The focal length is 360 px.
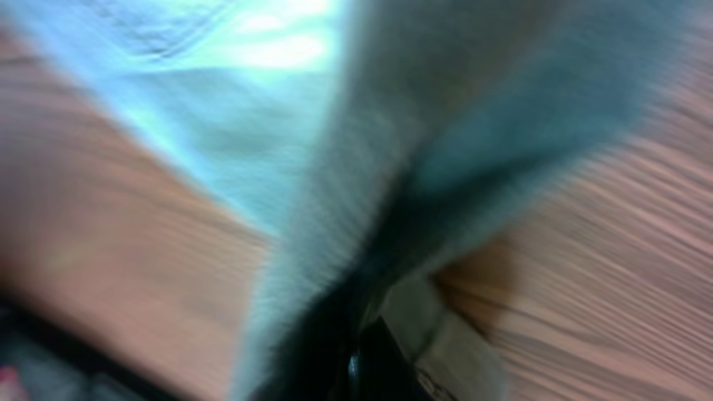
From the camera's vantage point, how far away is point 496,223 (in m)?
0.15

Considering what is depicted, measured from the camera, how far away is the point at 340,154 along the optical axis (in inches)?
6.23

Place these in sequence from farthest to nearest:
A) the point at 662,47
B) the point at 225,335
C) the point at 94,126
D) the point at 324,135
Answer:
the point at 225,335
the point at 94,126
the point at 324,135
the point at 662,47

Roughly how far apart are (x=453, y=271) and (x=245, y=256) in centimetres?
11.4

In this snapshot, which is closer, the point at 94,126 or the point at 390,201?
the point at 390,201

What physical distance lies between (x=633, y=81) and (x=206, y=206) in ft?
0.65

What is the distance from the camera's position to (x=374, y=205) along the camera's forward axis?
0.534ft

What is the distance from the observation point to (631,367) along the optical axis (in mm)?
155

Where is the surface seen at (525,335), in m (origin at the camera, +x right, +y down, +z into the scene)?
(0.080, 0.063, 0.166)

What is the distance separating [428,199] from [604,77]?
77 mm

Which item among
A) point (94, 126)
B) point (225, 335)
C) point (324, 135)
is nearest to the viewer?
point (324, 135)

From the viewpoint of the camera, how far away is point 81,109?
209 millimetres

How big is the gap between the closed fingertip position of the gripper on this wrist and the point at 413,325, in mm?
89

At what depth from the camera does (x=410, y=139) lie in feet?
0.50

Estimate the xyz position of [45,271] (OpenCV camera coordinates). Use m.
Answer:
(-0.243, 0.057, 0.282)

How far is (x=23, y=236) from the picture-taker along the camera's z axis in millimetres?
276

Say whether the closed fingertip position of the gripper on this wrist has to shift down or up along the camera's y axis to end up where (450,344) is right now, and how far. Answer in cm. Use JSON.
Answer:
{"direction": "down", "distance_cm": 3.7}

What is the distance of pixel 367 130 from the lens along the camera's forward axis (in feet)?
0.50

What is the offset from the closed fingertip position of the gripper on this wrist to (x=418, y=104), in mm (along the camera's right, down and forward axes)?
(26, -73, 50)

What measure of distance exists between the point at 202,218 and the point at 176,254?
38 mm

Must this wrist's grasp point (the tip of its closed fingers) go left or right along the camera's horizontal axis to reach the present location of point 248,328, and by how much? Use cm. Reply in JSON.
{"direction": "left", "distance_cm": 6.5}

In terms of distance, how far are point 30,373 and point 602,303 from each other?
399 millimetres

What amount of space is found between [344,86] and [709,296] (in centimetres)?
16.2

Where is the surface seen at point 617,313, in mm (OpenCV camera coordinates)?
(110, 48, 149)

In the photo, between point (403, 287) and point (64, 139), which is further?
point (64, 139)

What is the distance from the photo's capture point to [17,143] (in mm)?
239

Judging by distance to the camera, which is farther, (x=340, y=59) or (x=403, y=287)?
(x=403, y=287)
